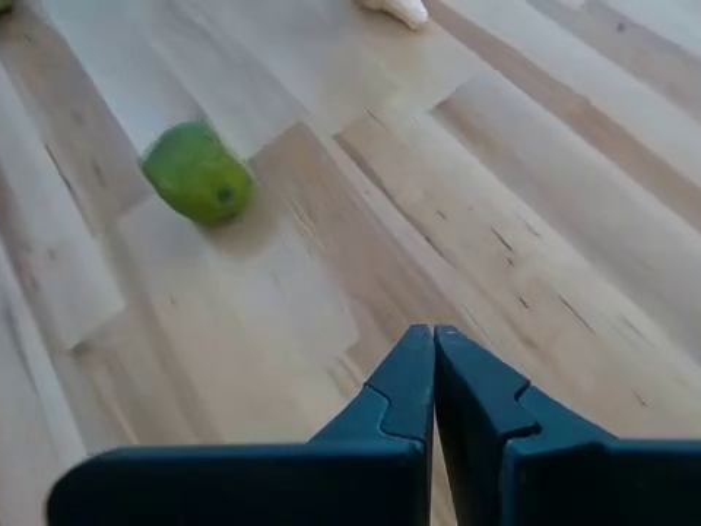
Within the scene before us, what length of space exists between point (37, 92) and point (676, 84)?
373mm

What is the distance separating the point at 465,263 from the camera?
0.681ft

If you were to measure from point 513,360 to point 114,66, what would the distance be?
297 mm

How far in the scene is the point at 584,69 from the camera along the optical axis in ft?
0.755

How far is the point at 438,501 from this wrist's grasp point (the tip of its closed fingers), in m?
0.099

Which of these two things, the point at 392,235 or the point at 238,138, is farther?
the point at 238,138

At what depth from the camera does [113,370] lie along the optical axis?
0.230m

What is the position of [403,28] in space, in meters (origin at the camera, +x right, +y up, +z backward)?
(0.031, 0.134, -0.269)

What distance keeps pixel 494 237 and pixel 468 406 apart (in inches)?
5.84

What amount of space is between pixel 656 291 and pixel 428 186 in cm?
11.0

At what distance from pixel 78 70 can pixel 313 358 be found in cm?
25.3

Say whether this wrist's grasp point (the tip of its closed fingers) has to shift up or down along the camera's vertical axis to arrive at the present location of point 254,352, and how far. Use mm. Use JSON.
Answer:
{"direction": "down", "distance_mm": 22}

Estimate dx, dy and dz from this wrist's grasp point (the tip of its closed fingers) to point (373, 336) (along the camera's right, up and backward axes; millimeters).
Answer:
(-11, -13, -98)

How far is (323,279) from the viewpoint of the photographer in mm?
221

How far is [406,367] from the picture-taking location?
7.9 cm

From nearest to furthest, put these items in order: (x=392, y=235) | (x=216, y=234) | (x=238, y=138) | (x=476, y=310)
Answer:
(x=476, y=310) → (x=392, y=235) → (x=216, y=234) → (x=238, y=138)

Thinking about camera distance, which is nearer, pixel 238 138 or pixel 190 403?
pixel 190 403

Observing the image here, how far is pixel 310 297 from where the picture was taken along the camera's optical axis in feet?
0.721

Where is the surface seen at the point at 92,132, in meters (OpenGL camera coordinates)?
(-0.152, 0.077, -0.293)

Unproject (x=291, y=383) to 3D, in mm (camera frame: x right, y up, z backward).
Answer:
(-25, -52, -207)

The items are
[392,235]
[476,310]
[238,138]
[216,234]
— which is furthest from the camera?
[238,138]

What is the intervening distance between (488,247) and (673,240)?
78 mm

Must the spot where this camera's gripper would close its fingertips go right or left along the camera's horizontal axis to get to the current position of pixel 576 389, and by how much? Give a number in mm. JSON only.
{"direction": "right", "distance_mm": 68}

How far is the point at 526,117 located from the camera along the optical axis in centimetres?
22.7

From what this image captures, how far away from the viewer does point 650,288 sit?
184 millimetres

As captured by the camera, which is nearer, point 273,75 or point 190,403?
point 190,403

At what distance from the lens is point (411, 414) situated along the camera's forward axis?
6.4 cm
